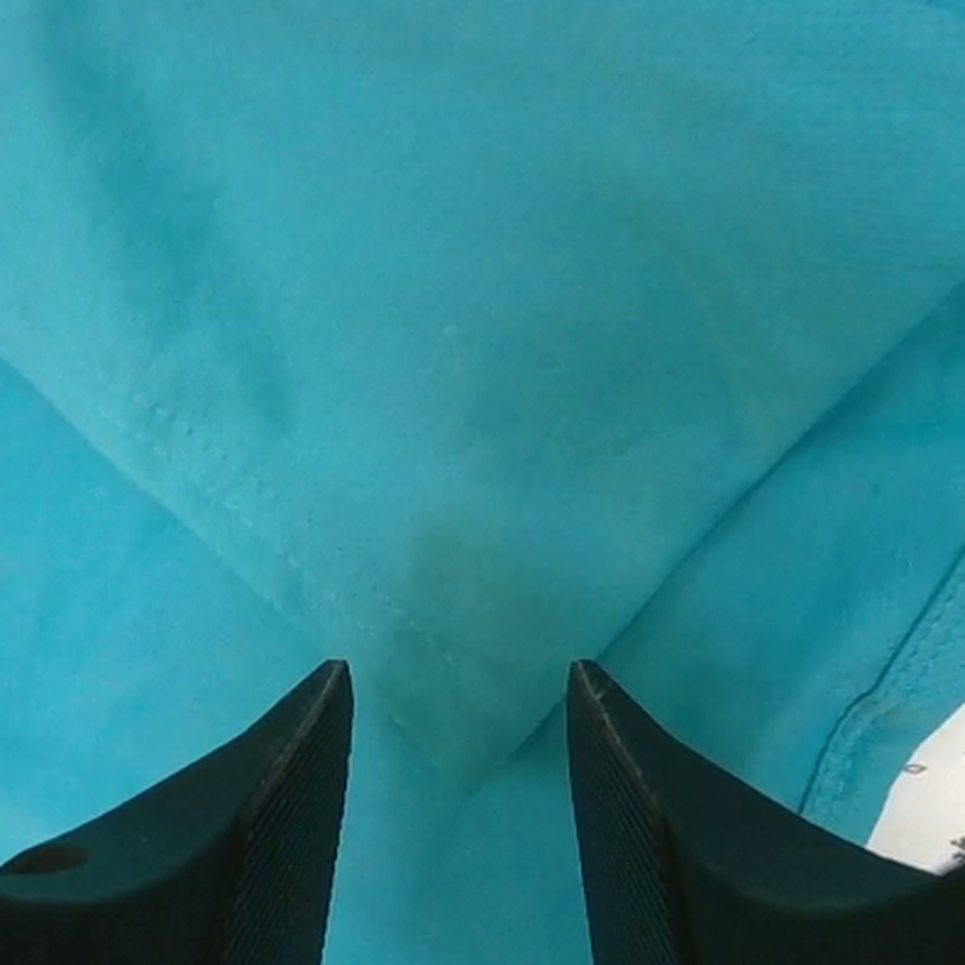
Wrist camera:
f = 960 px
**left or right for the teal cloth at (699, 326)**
My answer: right.

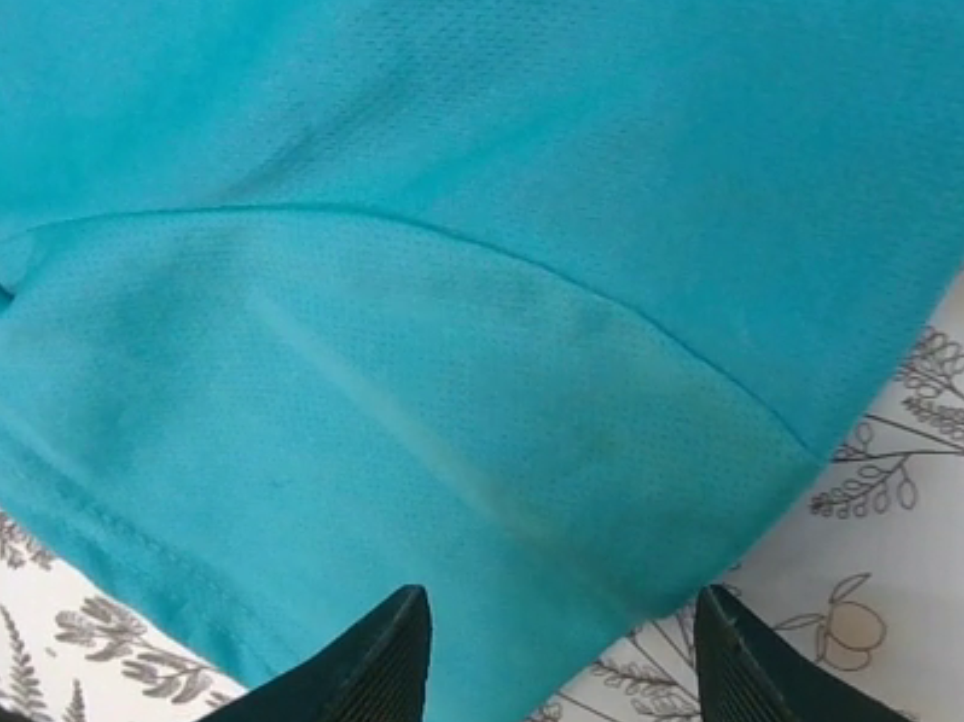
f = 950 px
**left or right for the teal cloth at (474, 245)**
My answer: left.

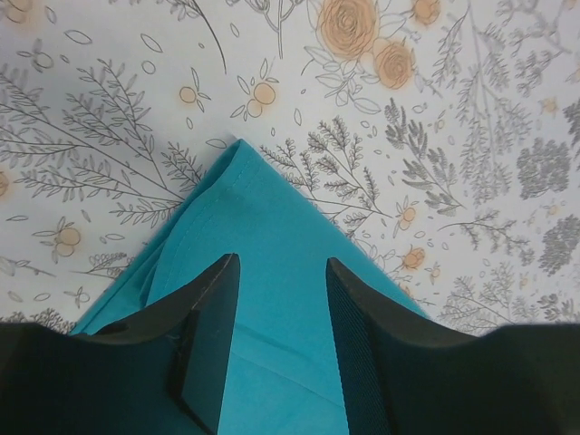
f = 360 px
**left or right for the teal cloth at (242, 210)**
My answer: left.

